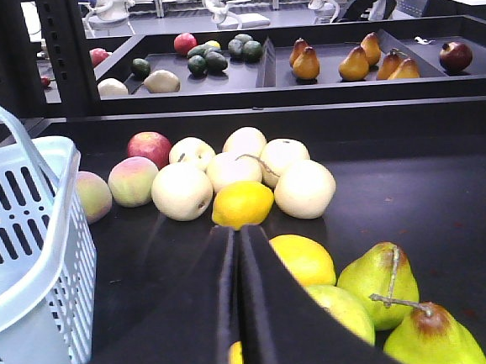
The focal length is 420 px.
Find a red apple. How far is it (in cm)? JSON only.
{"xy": [186, 41], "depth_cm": 146.2}
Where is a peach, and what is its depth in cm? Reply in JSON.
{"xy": [131, 176], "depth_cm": 61.8}
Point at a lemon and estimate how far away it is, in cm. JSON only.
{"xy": [244, 203], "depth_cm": 54.3}
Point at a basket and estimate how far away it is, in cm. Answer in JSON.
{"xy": [30, 250], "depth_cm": 50.1}
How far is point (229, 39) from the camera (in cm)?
152.7
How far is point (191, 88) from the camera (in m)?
1.16
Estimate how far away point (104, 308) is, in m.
0.47
